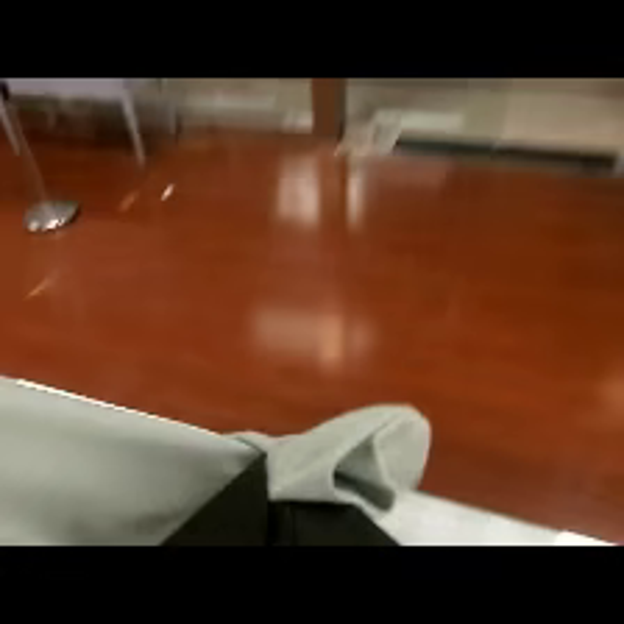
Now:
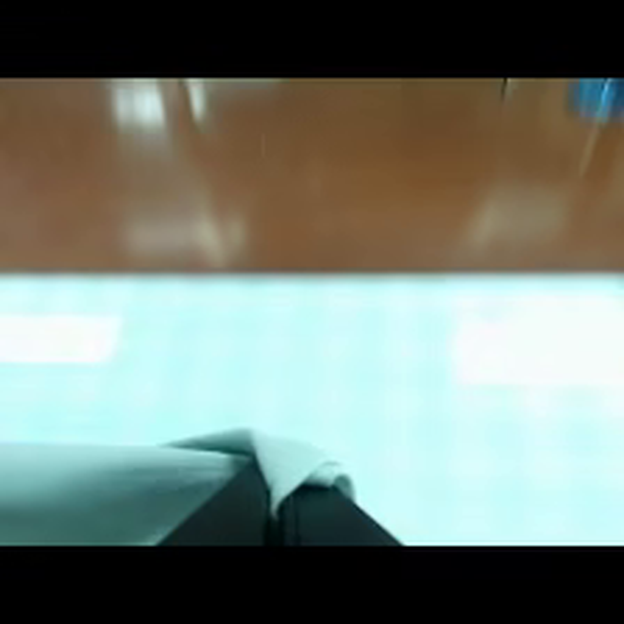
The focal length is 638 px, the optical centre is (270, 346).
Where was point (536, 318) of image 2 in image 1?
out of view
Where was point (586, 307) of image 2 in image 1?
out of view
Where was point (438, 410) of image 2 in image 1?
out of view
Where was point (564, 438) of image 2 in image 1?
out of view
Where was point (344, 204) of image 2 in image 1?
[468, 421]
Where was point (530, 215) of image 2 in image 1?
out of view
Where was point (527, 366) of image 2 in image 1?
out of view
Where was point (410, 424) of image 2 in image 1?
out of view
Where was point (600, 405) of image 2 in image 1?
out of view
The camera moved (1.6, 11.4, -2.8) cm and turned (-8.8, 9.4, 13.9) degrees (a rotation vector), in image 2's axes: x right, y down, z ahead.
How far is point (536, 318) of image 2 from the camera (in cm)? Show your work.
Match in image 1: out of view, so can't triangulate
Depth: about 76.6 cm
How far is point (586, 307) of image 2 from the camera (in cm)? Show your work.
Match in image 1: out of view, so can't triangulate
Depth: about 76.6 cm
